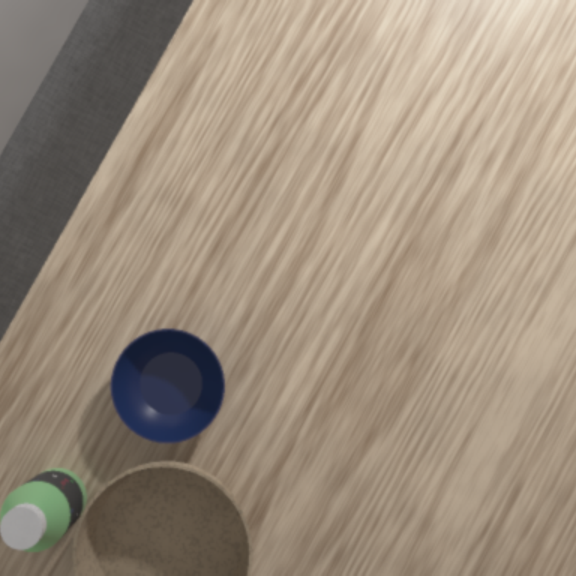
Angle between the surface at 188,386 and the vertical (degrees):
90
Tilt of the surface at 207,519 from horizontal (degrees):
0
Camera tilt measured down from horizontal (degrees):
86
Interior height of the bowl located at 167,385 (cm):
3
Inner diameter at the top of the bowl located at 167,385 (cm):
9
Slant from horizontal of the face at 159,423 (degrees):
45
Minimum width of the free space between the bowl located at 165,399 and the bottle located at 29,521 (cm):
6
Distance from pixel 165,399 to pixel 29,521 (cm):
16
